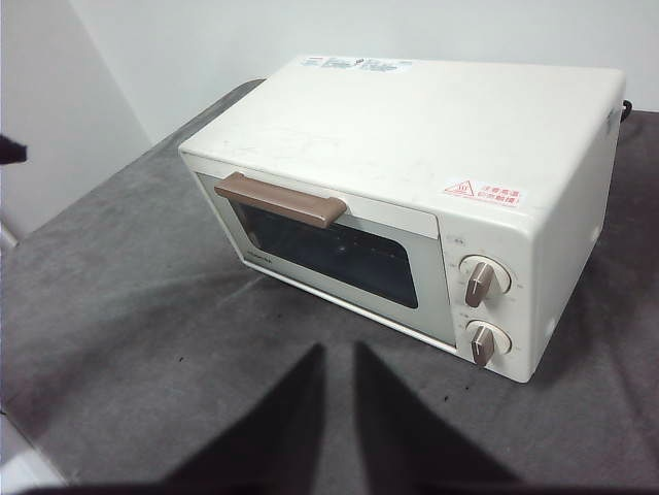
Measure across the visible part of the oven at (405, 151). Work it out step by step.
True size ≈ 26.9 cm
Edges: (340, 305), (444, 62)
Apparent size = √((444 − 340)² + (305 − 62)²) = 264 px
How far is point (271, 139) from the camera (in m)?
0.44
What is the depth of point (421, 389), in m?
0.44
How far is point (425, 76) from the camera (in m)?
0.45
